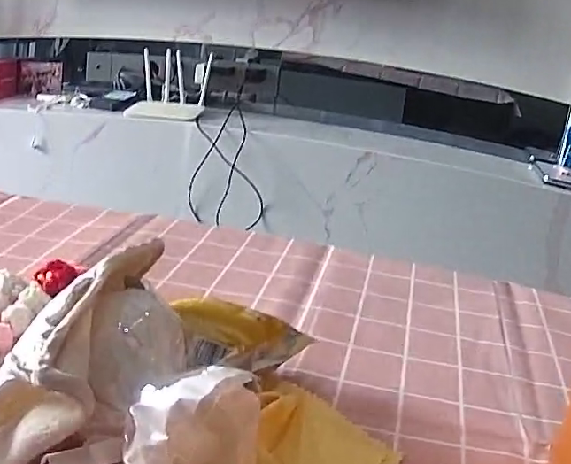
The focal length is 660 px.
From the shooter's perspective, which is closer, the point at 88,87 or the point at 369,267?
the point at 369,267

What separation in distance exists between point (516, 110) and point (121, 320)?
62.30 inches

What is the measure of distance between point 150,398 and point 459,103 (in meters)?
1.591

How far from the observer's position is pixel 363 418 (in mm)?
363

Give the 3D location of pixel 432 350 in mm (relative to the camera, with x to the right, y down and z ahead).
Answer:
(102, 80, 447)

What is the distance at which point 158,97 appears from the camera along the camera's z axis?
1.815 metres

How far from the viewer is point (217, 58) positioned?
1.779 meters

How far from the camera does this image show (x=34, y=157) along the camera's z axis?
1730 millimetres

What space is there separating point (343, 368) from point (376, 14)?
144.0 centimetres

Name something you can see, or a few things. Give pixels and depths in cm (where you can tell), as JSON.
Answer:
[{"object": "yellow packet", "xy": [235, 328], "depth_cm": 35.8}, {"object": "cream cloth bag", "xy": [54, 354], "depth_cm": 25.8}, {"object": "yellow cloth", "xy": [320, 460], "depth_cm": 31.8}, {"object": "crumpled clear plastic bag", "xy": [196, 443]}]

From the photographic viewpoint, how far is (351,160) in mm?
1550

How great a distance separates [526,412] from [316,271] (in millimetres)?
224

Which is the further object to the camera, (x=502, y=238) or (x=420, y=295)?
(x=502, y=238)

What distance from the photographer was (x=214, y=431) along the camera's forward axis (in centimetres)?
25.3

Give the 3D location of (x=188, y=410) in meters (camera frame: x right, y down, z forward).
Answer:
(-0.037, 0.067, 0.244)

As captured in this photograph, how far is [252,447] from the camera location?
10.64 inches

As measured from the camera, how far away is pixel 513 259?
1527mm
